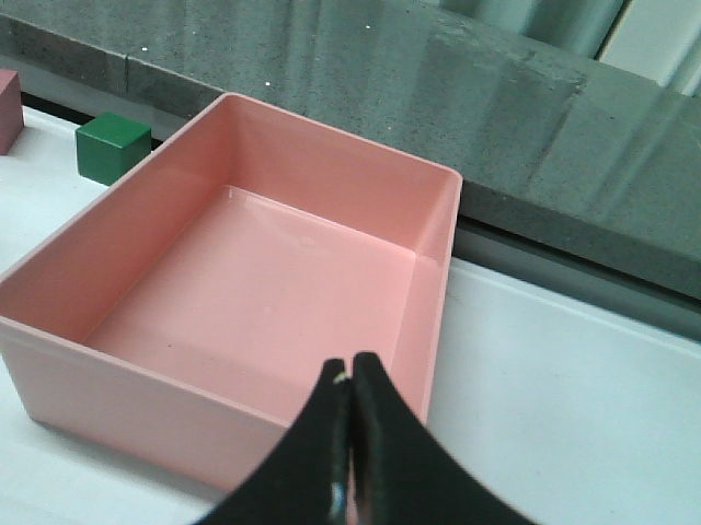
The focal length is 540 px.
Q: Give me the range from the camera to the spot at pixel [668, 211]. (Unit: m) A rough figure will do.
A: about 0.58 m
Q: Ranking the spot at pixel [211, 129] and the pink bin seen at [133, 377] by distance from the camera, which comes out farther?
A: the spot at pixel [211, 129]
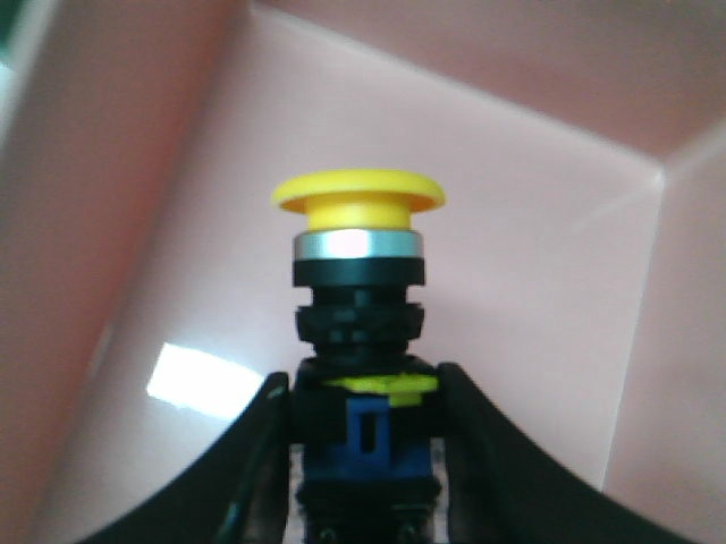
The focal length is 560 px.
Q: Give me the range from the camera to the button seen at [360, 329]. (Unit: m) A rough figure will do.
A: about 0.10 m
Q: Ranking the spot at pixel [61, 302] and the spot at pixel [495, 177] by distance from the camera, which comes out farther?
A: the spot at pixel [495, 177]
